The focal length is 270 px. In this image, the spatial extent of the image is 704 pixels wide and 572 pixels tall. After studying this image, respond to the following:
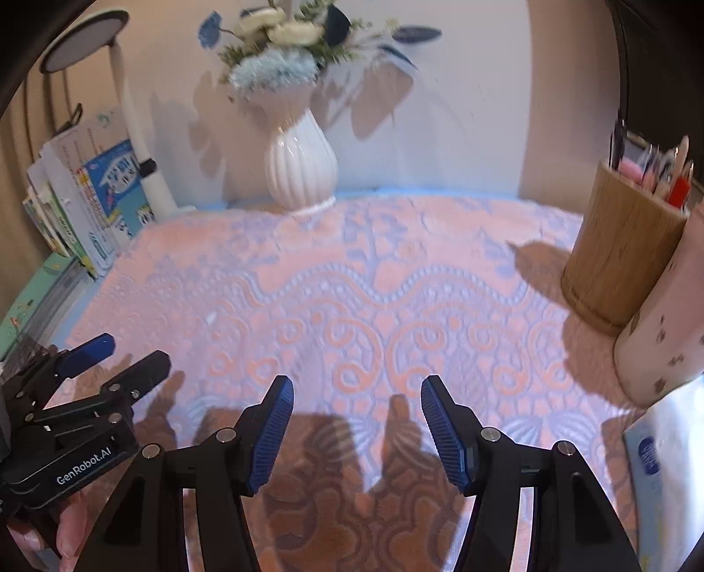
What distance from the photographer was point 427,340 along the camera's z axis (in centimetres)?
17.2

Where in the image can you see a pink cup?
[660, 335]

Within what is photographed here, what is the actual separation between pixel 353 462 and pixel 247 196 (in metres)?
0.450

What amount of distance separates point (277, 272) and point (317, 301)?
60mm

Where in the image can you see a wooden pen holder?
(625, 251)

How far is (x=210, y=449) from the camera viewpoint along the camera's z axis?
0.067 metres

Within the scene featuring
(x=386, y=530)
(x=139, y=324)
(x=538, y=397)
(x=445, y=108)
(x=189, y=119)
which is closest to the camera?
(x=386, y=530)

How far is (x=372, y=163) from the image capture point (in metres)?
0.350

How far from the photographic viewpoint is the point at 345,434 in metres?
0.136

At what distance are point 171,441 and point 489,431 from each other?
18.1 centimetres

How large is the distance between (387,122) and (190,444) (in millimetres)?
406

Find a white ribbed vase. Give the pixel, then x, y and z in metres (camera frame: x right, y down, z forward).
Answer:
(302, 172), at (-0.059, -0.156, 0.272)

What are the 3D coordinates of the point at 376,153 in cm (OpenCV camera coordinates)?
(3.1, -22.5, 33.9)

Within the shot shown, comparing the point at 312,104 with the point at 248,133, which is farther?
the point at 248,133

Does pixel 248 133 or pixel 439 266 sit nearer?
pixel 439 266

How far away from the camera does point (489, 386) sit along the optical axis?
0.143m

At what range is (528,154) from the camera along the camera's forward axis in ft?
0.916

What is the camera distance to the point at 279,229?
29.5 centimetres

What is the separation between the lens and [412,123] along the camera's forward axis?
295 millimetres

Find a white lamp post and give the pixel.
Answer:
(141,146)

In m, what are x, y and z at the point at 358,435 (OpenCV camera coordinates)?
(0.002, 0.066, 0.135)
